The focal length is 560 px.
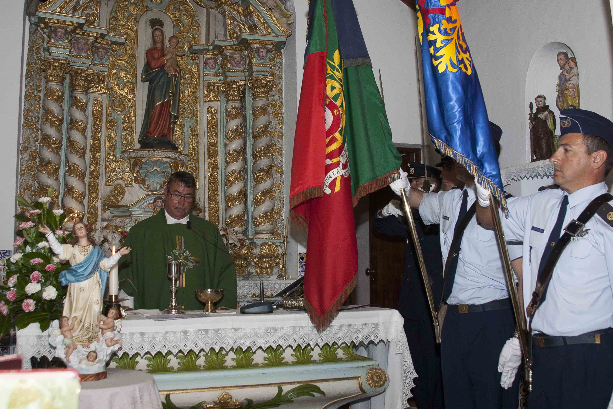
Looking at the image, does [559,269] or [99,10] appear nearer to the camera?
[559,269]

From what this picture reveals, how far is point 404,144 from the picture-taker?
6352mm

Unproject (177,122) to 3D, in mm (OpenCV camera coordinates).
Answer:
(-1531, -976, 6621)

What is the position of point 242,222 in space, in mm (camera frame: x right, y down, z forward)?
(-746, 208, 6500)

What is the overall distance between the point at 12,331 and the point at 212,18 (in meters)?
4.47

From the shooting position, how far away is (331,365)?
3512 mm

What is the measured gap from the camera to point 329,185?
345cm

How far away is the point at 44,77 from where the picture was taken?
5.93 metres

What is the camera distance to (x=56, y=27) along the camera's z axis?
18.7ft

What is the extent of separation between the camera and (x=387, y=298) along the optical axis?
6855mm

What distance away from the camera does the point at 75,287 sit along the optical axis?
272 cm

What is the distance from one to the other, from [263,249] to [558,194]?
3.93m

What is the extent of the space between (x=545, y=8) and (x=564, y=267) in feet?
11.3

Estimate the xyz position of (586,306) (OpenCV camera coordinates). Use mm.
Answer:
(1178, 428, 2346)

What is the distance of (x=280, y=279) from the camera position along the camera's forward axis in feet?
19.5

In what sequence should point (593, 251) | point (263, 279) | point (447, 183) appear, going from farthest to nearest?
point (263, 279) → point (447, 183) → point (593, 251)

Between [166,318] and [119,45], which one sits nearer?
[166,318]

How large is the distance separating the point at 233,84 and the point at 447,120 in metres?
4.30

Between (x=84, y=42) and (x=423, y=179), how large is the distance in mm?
3968

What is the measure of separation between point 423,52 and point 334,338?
1.79m

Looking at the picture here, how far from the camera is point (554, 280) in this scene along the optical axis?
243 centimetres

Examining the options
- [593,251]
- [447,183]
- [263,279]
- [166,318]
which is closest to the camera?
[593,251]

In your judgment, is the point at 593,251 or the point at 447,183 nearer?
the point at 593,251
